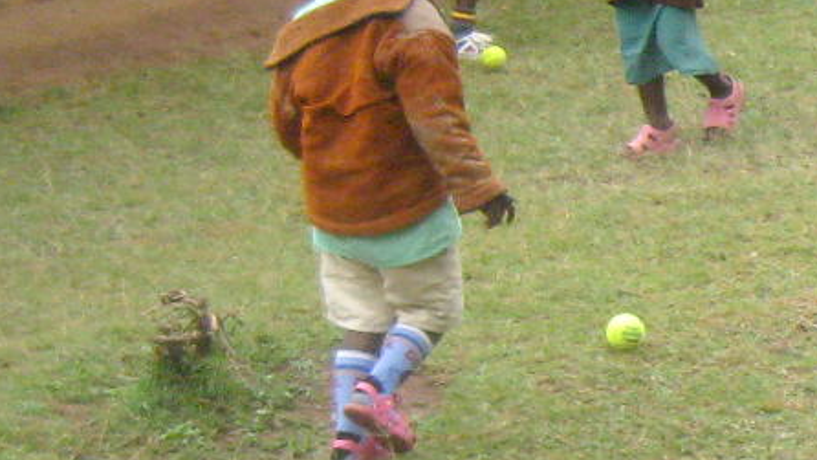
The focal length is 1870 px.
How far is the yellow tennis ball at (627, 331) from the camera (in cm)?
438.7
